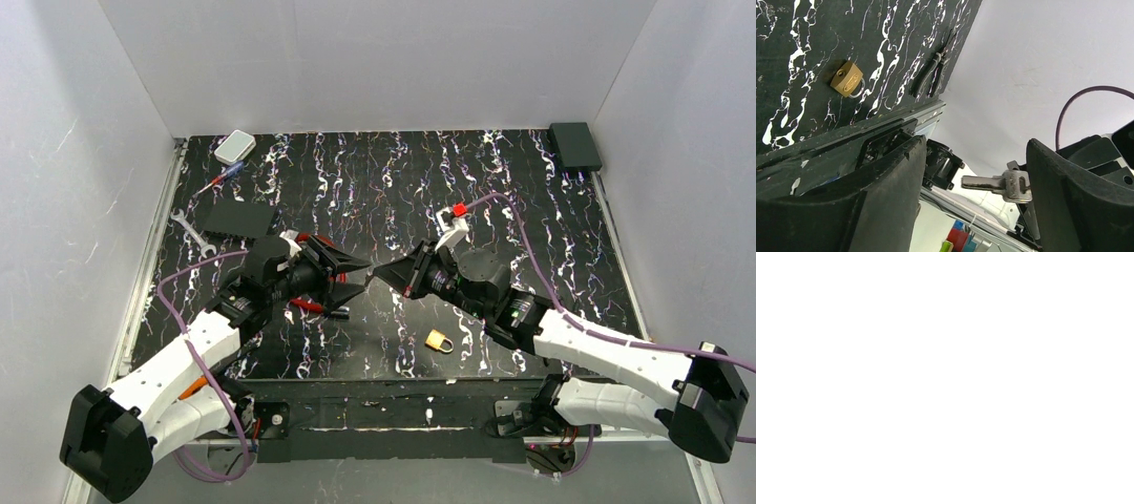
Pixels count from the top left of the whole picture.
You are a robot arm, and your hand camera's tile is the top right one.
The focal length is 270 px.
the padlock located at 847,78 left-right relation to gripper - left
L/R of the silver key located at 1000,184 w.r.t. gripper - right
